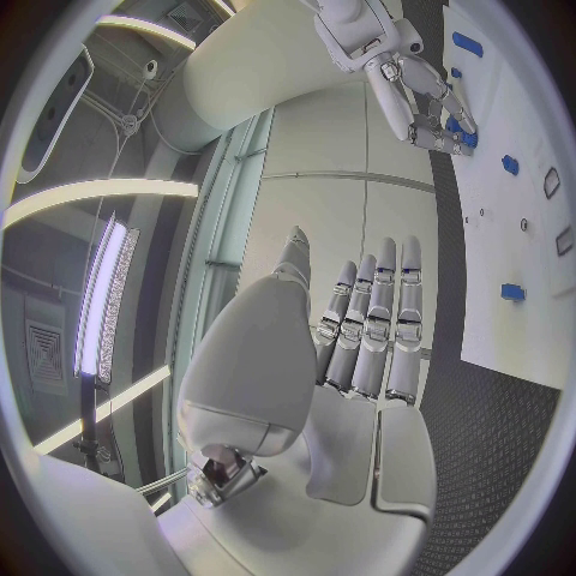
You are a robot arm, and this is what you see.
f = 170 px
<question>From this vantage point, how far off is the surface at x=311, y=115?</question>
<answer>about 108.9cm</answer>
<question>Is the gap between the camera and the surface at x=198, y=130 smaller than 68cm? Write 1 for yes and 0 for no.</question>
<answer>0</answer>
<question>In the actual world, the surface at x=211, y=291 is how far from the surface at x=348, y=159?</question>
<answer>about 185.6cm</answer>
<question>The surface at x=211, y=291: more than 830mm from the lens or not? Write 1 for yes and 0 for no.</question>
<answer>1</answer>
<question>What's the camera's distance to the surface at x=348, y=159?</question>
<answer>about 93.7cm</answer>
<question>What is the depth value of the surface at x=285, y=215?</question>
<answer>about 113.2cm</answer>
